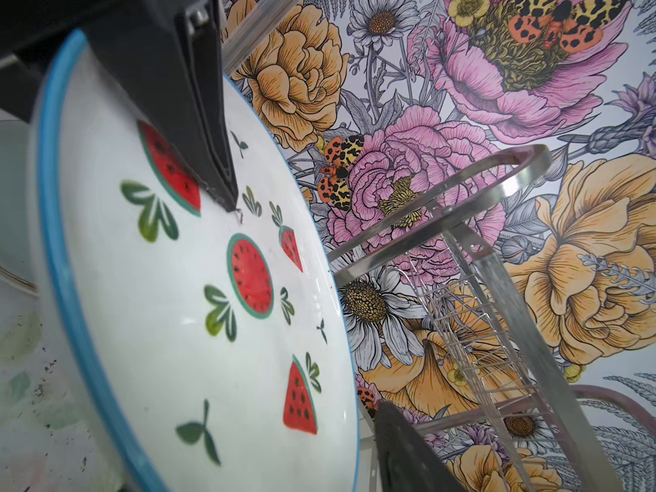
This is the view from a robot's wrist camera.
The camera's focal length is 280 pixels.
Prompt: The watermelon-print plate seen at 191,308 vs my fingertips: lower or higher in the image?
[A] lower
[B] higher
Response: [B]

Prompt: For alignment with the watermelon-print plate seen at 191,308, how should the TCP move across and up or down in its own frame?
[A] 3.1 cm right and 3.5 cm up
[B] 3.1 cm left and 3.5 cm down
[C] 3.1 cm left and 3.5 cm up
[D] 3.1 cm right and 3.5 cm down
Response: [C]

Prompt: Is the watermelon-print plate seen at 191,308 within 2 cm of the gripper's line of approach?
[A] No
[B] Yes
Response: [A]

